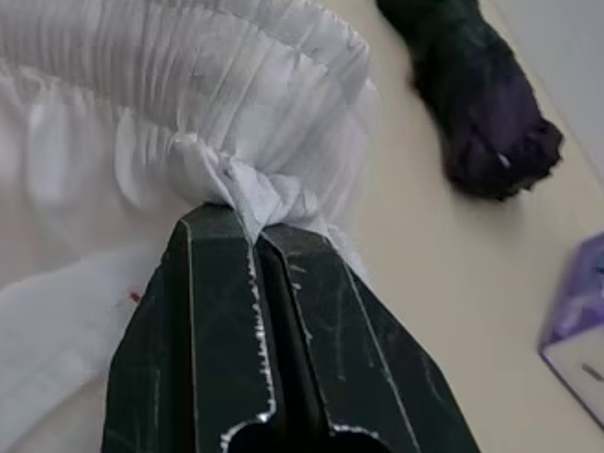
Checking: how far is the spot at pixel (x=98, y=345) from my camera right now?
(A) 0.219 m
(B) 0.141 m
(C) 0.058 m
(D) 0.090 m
D
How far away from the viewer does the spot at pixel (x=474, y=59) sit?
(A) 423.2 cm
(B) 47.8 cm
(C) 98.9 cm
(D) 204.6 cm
B
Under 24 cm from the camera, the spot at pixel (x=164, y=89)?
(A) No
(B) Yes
B
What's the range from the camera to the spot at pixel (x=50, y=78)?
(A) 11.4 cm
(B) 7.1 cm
A
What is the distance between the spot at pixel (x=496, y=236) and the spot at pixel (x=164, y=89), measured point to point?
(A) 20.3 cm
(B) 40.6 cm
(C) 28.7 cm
B
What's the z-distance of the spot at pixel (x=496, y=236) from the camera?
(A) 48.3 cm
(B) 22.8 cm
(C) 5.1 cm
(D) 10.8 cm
A
